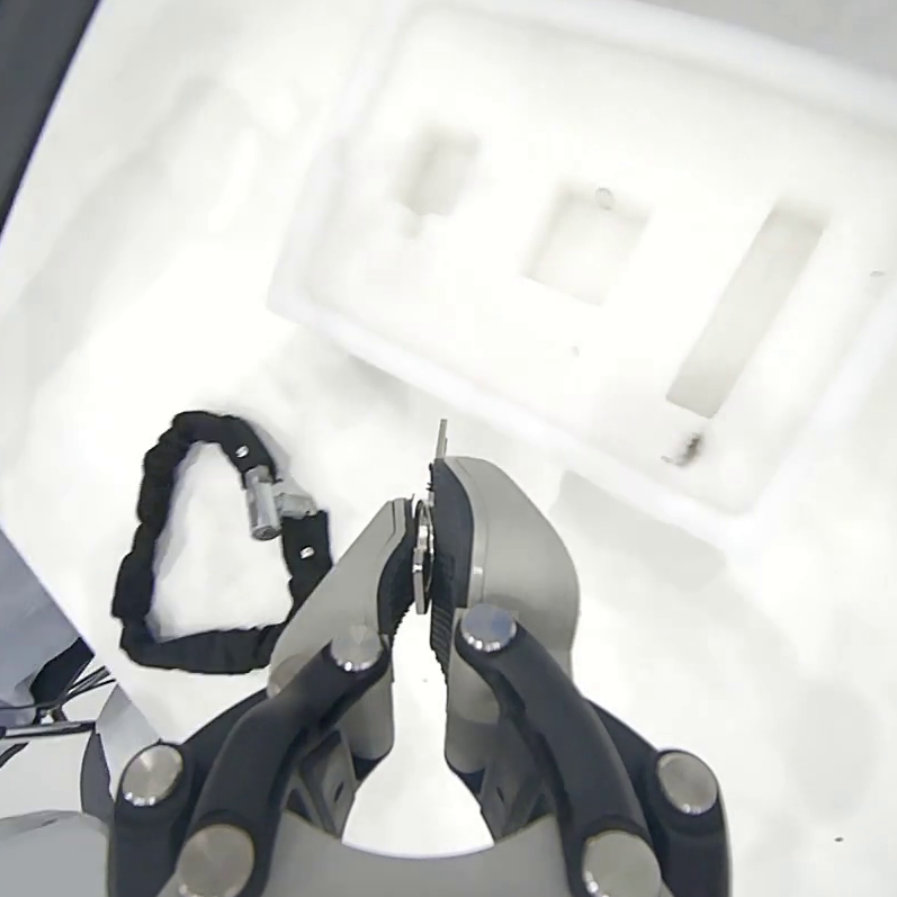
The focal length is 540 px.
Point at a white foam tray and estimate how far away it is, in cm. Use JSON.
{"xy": [568, 212], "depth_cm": 27.0}
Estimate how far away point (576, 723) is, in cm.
7.4
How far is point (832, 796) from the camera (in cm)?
26.3
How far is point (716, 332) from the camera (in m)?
0.248
